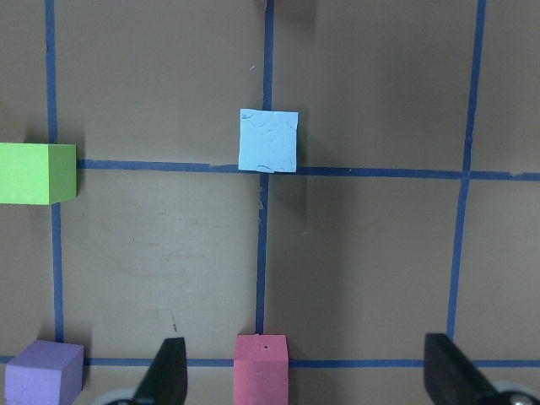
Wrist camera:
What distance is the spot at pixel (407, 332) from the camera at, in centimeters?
Approximately 44.3 centimeters.
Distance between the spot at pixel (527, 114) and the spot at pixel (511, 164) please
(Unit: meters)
Approximately 0.055 meters.
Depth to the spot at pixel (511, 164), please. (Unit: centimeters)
Approximately 42.5 centimeters.
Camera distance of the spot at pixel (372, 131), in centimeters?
Approximately 41.4 centimeters.
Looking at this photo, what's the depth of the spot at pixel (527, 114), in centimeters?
Approximately 41.9 centimeters.
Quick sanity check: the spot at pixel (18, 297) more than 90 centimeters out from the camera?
No.
